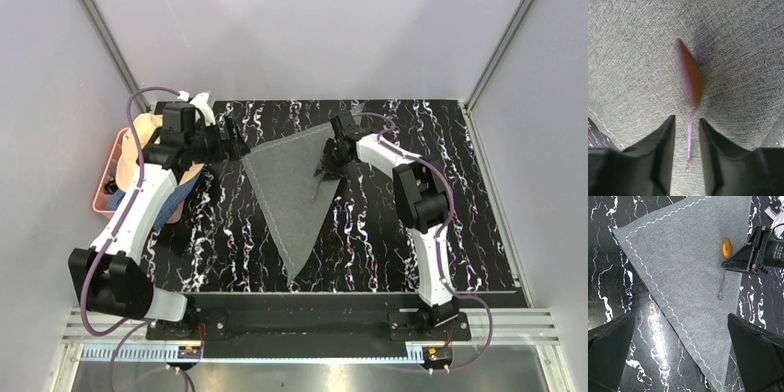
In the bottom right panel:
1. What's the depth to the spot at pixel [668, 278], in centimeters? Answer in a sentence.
The range from the camera to the spot at pixel [668, 278] is 37.3 centimeters.
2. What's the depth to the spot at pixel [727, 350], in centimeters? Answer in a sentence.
The range from the camera to the spot at pixel [727, 350] is 43.7 centimeters.
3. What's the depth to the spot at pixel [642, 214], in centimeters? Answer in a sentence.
The range from the camera to the spot at pixel [642, 214] is 35.8 centimeters.
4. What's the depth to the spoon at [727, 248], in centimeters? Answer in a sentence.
The range from the camera to the spoon at [727, 248] is 43.7 centimeters.
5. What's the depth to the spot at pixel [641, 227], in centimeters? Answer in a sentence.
The range from the camera to the spot at pixel [641, 227] is 35.0 centimeters.
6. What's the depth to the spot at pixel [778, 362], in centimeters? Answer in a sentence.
The range from the camera to the spot at pixel [778, 362] is 7.3 centimeters.
